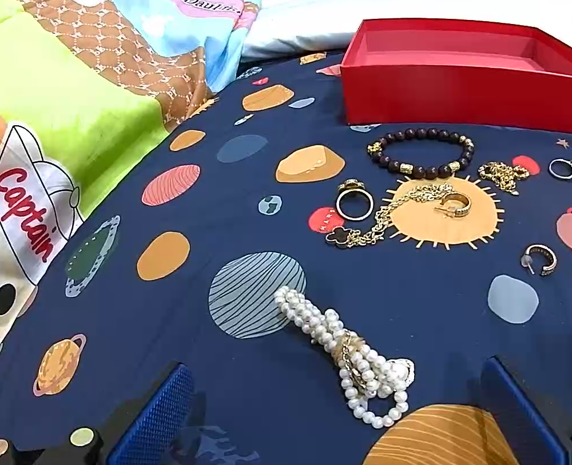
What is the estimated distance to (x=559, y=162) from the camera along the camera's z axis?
0.601 feet

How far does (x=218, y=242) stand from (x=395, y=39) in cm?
37.5

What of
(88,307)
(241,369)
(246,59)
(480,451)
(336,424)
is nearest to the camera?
(480,451)

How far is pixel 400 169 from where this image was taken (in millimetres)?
206

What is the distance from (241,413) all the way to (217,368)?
2.4 cm

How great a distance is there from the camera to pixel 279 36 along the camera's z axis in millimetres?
446

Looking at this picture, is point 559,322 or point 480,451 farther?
point 559,322

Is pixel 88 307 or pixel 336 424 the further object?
pixel 88 307

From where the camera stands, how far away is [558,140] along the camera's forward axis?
0.648ft

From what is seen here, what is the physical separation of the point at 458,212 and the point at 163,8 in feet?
1.838

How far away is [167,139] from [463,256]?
297 millimetres

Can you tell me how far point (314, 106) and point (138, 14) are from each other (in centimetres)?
37.0

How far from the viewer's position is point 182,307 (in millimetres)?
166

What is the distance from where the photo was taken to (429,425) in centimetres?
10.0

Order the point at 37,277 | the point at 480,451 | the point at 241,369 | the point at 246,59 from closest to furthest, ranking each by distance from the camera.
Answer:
the point at 480,451
the point at 241,369
the point at 37,277
the point at 246,59

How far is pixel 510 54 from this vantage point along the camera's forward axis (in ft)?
1.173

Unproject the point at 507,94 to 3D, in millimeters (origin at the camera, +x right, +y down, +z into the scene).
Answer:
(155, -104, 203)

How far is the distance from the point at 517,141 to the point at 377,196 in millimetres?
122

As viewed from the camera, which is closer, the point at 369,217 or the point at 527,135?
the point at 369,217

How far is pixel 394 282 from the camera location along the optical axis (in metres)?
0.149

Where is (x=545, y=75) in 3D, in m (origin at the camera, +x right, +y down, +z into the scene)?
(0.178, -0.118, 0.182)

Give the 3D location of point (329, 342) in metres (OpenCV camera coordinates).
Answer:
(0.015, 0.040, 0.123)

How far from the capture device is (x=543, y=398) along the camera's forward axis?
6.7 centimetres
